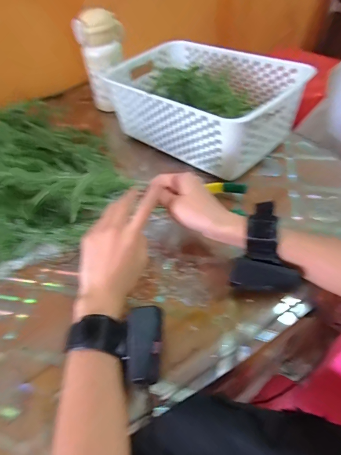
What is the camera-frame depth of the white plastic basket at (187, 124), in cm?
56.5
